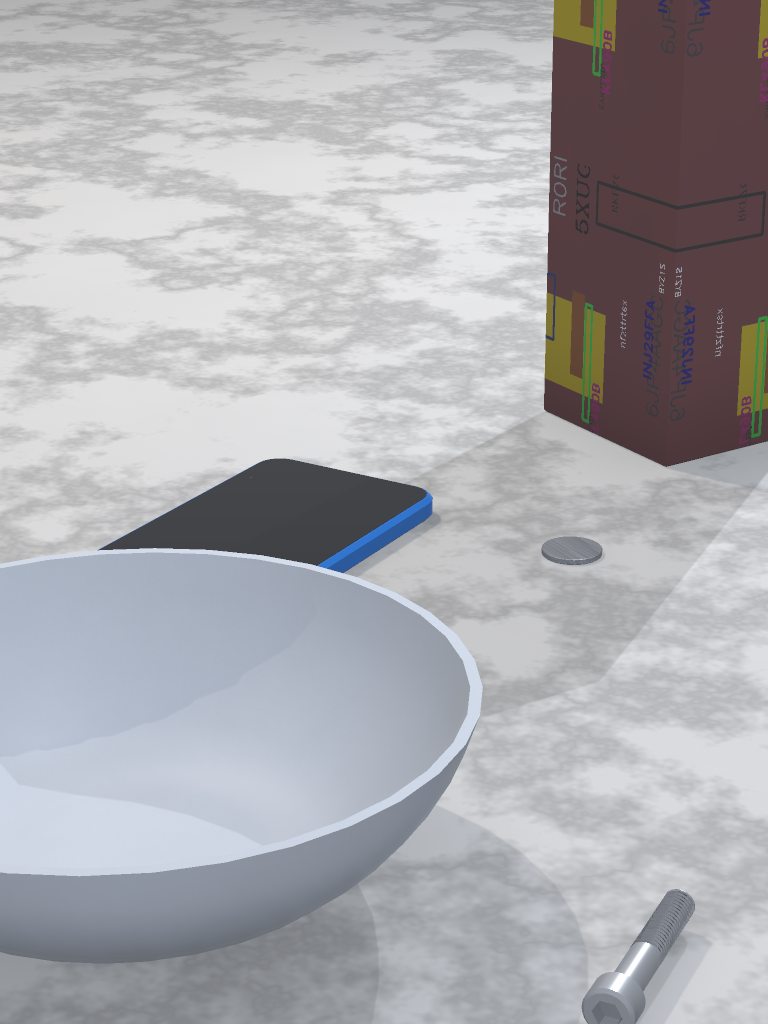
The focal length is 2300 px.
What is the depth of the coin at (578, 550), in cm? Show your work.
True span ≈ 1.9 cm
Opposite edges: (542, 550), (601, 550)
Span in the image = 601 - 542 = 59 px
Distance = focal length × true span / span in the image = 2300 × 1.9 / 59 = 74.1 cm
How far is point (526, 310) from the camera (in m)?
1.011
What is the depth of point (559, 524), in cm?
78.1
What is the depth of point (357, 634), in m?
0.609
